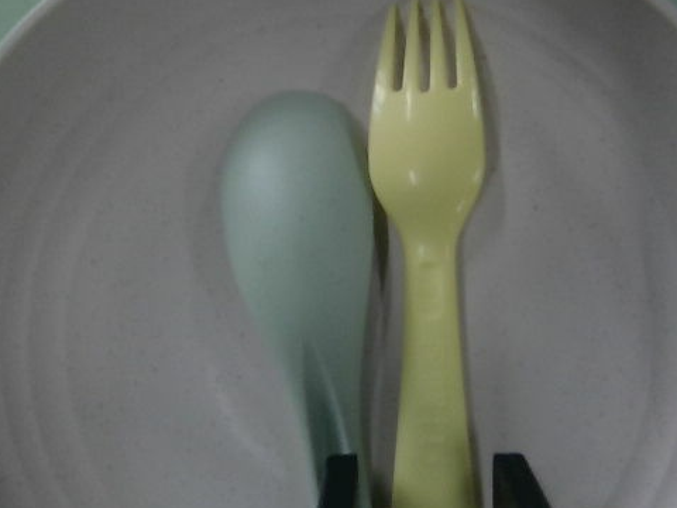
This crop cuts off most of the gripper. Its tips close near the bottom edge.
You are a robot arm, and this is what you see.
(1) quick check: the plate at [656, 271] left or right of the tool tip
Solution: right
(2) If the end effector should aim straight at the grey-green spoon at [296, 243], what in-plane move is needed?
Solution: 0.030 meters left, 0.062 meters up
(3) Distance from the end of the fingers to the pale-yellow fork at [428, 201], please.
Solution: roughly 0.072 meters
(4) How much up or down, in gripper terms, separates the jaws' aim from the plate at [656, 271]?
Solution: 0.055 meters up
